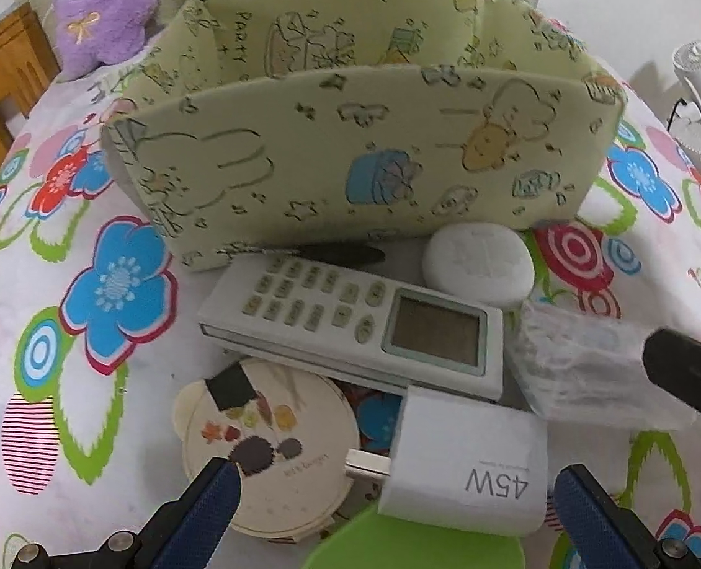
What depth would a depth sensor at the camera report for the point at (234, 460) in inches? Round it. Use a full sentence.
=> The point at (234, 460) lies at roughly 5 inches from the camera.
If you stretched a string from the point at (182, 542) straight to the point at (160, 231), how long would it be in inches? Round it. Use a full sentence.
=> The 3D distance between the point at (182, 542) and the point at (160, 231) comes to 5 inches.
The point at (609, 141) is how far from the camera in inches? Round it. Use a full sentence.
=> From the viewpoint of this photo, the point at (609, 141) is 5 inches away.
